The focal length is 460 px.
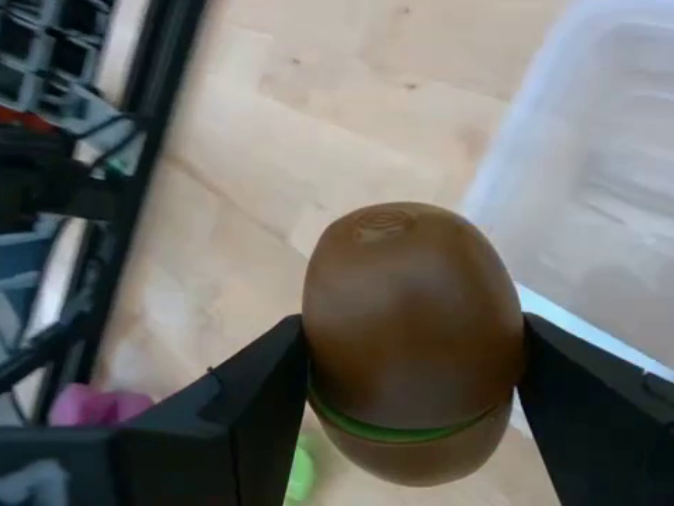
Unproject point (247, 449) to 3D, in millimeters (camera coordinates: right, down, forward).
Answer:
(-13, 28, 65)

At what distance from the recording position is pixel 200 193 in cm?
41.9

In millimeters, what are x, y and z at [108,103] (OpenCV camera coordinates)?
(-245, -161, 505)

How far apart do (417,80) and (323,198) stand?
100 millimetres

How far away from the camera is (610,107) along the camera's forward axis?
0.207m

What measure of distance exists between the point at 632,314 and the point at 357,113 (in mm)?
203

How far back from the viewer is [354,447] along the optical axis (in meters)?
0.091

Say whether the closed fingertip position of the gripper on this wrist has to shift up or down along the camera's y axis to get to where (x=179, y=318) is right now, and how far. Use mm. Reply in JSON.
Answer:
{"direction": "down", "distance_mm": 41}

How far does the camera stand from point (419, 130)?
274 millimetres

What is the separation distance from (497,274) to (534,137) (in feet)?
0.572

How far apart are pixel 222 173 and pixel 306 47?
0.419ft

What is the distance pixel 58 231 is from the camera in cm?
60.2

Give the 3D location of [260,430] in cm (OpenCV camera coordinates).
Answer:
(-1.2, 2.7, 7.0)

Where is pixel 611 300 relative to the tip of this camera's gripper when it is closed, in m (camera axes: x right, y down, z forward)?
(0.110, 0.003, 0.094)

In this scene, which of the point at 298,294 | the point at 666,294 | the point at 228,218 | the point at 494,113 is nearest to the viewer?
the point at 666,294

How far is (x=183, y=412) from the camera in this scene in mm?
62

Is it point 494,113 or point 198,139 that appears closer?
point 494,113

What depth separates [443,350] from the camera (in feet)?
0.258

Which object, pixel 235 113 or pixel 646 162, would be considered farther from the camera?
pixel 235 113

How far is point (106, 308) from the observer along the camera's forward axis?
0.503m

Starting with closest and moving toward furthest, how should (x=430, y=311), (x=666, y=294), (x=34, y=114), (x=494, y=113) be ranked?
(x=430, y=311) → (x=666, y=294) → (x=494, y=113) → (x=34, y=114)

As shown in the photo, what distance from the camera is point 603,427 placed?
0.066 meters

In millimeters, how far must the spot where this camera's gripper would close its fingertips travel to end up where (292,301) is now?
232

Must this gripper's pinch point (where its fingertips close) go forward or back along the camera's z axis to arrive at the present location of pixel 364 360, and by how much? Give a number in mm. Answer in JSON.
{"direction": "back", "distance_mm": 26}

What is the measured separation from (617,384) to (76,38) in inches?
77.53

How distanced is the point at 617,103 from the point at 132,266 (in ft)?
1.488

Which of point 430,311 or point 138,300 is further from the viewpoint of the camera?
point 138,300
